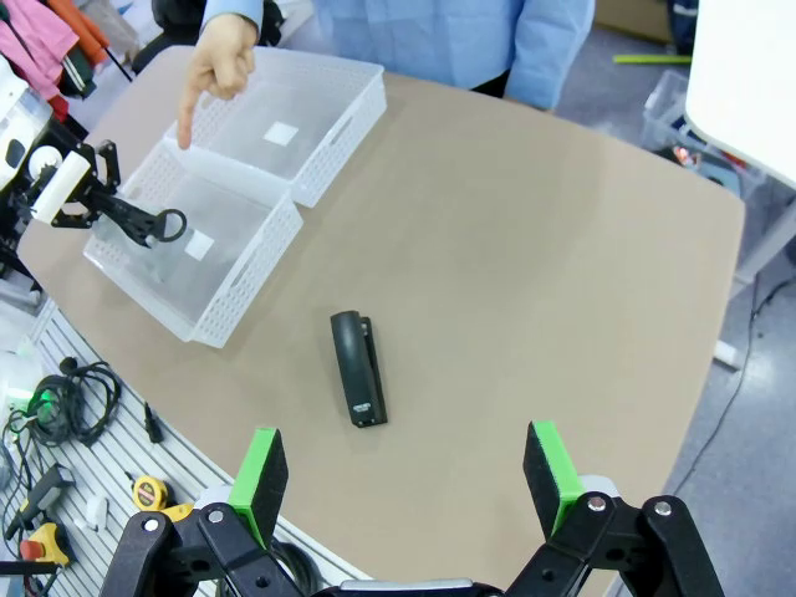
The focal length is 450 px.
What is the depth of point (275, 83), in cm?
68.5
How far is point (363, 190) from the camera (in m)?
0.57
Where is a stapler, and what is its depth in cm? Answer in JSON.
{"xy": [357, 370], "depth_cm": 43.9}
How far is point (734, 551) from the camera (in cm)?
96.8
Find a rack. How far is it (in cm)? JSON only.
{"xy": [236, 268], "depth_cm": 47.7}
